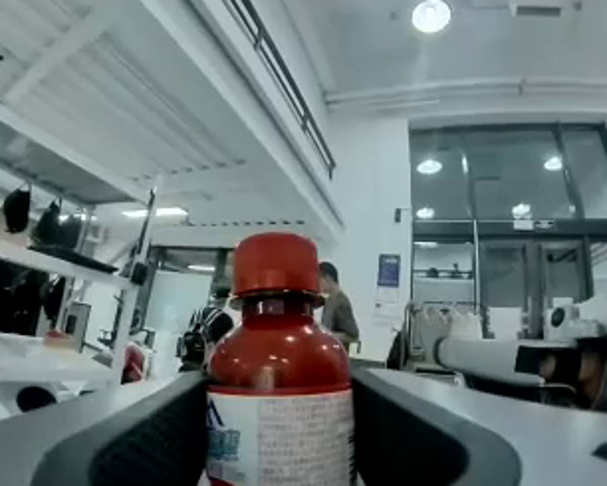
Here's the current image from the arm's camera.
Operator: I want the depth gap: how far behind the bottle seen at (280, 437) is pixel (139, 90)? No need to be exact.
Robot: 6 feet
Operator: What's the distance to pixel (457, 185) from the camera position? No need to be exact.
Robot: 14 feet
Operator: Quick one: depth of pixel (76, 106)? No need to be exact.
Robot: 7 feet
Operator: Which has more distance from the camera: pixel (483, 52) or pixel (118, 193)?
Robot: pixel (483, 52)
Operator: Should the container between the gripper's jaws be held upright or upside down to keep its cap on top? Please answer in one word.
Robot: Upright
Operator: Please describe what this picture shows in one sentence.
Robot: A red bottle with a red cap and a pale label stands between two dark gripper jaws in a bright indoor workspace, with shelving on the left, people in the background and large glass panels on the right.
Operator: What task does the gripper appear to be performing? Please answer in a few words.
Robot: Grasping a red bottle.
